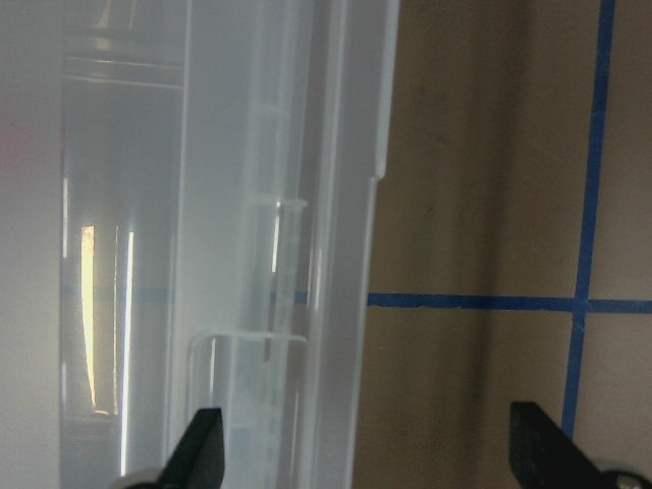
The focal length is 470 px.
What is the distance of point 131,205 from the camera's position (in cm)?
31.6

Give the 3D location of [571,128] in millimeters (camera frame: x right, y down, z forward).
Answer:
(169, -80, 329)

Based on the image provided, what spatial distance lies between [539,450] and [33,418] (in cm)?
33.1

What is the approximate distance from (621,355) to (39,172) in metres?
0.427

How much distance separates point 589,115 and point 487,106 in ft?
0.236

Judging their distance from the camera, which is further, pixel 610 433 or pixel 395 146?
pixel 610 433

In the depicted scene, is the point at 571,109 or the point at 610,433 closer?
the point at 571,109

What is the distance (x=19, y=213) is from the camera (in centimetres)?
30.4

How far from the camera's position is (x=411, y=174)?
1.082 feet

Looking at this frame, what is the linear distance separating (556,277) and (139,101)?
31.3 centimetres

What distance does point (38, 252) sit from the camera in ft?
1.018

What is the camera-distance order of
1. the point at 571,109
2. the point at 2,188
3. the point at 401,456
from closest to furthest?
1. the point at 2,188
2. the point at 571,109
3. the point at 401,456

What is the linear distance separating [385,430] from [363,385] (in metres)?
0.039

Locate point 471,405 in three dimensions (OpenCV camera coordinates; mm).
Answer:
(106, 120, 351)

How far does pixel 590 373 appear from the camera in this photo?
35.0 cm

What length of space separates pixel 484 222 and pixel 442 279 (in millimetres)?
50

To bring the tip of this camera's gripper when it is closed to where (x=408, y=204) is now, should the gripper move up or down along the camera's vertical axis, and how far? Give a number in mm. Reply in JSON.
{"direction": "up", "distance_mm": 86}

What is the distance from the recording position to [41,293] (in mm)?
314

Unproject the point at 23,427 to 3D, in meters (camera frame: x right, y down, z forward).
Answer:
(-0.208, 0.125, 0.321)

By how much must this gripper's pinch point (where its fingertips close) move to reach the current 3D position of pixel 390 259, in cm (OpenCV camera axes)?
(3.3, -4.7, 17.6)

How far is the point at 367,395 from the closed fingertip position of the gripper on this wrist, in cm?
19.6

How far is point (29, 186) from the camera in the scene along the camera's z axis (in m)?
0.305

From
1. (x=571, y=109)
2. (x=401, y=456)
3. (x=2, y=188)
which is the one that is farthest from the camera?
(x=401, y=456)

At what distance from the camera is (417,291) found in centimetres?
34.0

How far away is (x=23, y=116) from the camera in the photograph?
29.7cm

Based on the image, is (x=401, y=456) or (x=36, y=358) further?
(x=401, y=456)

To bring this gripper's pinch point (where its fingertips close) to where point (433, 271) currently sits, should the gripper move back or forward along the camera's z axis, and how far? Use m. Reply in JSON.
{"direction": "forward", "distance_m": 0.178}
